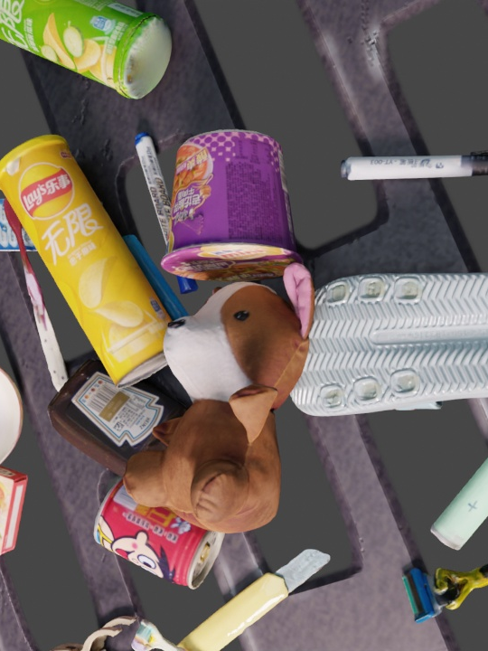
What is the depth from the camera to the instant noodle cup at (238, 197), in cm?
65.3
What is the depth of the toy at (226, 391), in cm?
61.4
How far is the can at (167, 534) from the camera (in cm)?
69.6
